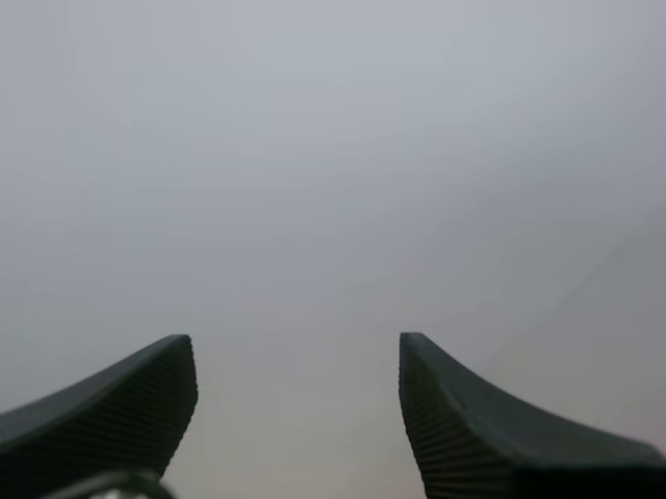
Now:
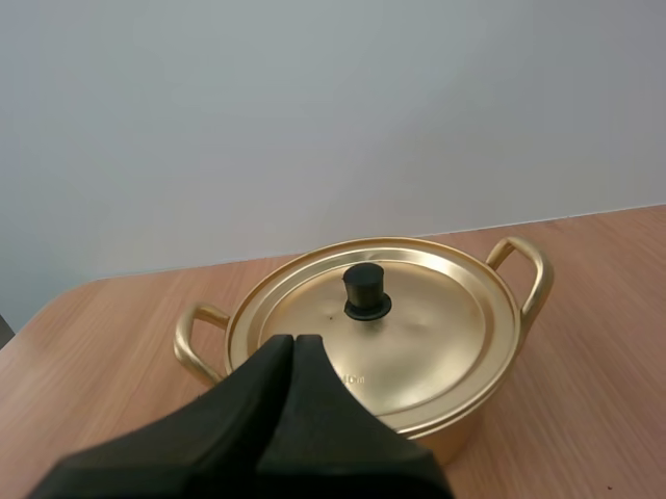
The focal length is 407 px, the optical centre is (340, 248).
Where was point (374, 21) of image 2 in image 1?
[390, 338]
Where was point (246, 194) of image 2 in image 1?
[272, 466]
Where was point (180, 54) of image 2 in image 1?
[235, 353]
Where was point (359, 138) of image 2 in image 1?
[377, 423]
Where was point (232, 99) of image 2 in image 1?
[272, 387]
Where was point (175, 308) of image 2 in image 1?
out of view
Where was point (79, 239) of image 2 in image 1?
out of view
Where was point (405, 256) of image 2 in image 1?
out of view
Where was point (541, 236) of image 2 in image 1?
out of view
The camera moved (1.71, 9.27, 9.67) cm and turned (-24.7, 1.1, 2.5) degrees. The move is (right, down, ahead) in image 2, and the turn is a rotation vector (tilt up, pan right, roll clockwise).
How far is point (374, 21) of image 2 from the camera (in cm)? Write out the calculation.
In image 1: (390, 338)
Lens distortion: small
Corrected for the turn = (390, 338) rotated by (24.7, -1.1, -2.5) degrees = (382, 158)
Parallax in y = 158 - 21 = 137 px
Pixels from centre = 158 - 248 = -90 px
Depth = (focal length * move down - pixels from centre * move ahead) / parallax = (407 * 9.27 - (-90) * 9.67) / 137 = (3772.89 - (-870.3)) / 137 = 4643.19 / 137 = 33.9 cm
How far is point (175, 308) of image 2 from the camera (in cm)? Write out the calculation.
In image 1: out of view, so can't triangulate
Depth ~ 39.6 cm
